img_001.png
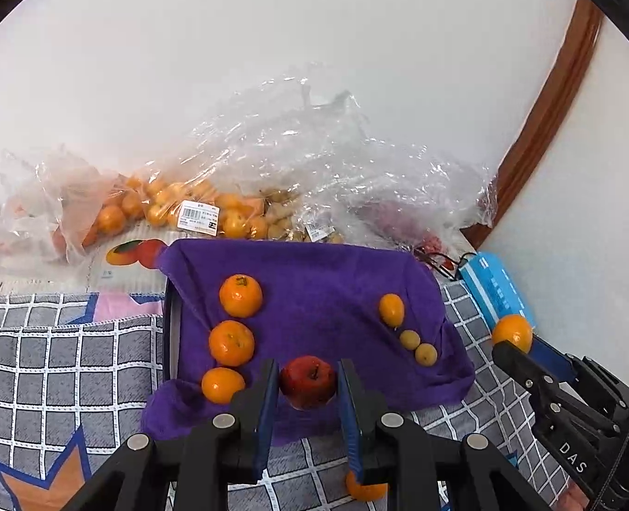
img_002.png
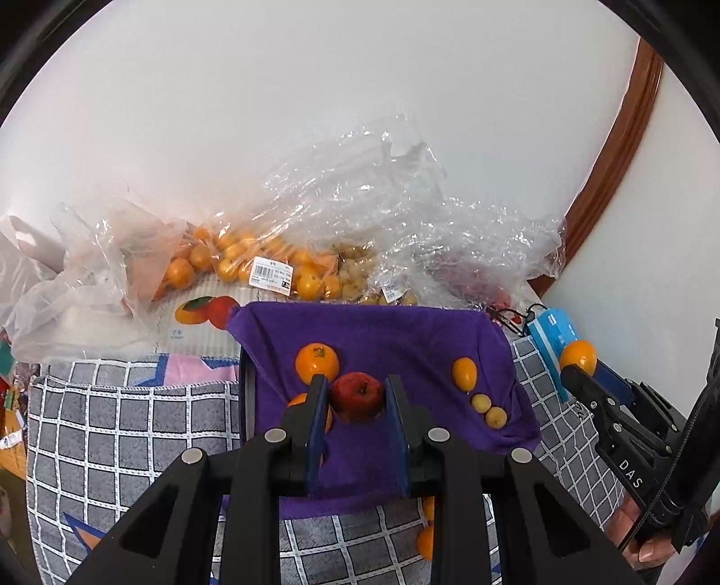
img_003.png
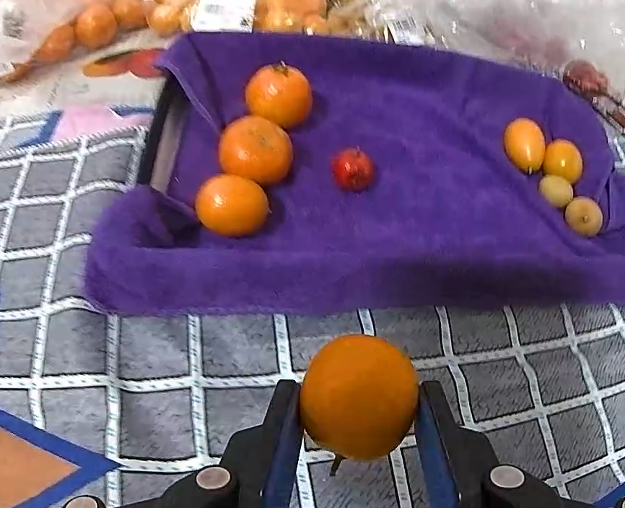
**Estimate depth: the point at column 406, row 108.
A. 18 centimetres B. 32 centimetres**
B

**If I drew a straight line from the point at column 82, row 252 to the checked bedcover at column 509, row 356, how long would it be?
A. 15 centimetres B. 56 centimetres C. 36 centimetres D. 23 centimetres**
D

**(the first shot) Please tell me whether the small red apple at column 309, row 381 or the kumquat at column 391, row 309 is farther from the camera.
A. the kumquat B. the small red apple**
A

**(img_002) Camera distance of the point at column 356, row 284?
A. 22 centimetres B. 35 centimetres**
B

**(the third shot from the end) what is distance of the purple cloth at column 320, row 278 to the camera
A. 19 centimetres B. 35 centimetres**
B

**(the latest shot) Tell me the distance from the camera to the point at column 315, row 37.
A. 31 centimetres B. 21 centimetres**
A

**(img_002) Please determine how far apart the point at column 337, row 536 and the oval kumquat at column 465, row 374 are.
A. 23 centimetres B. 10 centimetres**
A

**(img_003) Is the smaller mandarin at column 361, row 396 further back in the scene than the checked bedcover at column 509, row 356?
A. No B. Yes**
A

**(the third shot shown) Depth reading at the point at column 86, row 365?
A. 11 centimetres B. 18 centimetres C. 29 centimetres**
B

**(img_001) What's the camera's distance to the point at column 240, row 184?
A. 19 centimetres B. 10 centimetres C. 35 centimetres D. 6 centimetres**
C

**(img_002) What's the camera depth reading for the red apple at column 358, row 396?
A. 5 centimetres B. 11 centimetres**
B

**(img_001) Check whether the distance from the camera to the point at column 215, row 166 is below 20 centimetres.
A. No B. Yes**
A

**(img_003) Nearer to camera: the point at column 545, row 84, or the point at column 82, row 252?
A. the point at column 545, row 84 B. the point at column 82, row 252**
B

